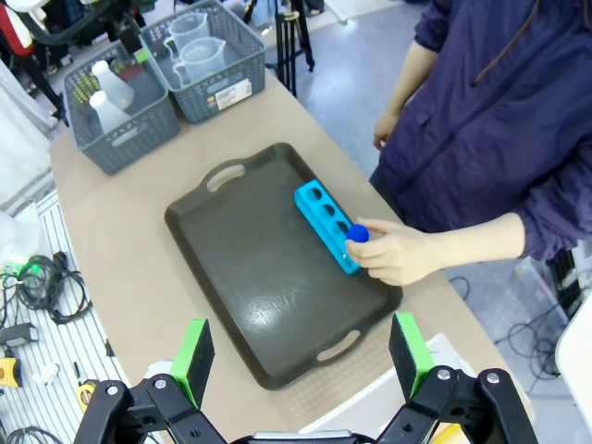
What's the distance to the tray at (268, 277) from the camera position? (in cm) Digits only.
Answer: 58.5
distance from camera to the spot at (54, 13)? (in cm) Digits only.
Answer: 107.7
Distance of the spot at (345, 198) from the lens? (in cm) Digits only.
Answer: 64.0
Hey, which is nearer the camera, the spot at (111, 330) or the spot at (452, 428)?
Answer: spot at (452, 428)
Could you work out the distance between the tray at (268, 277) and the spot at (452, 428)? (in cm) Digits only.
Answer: 42.3
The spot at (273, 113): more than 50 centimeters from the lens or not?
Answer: yes
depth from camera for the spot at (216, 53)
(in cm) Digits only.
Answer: 63.5
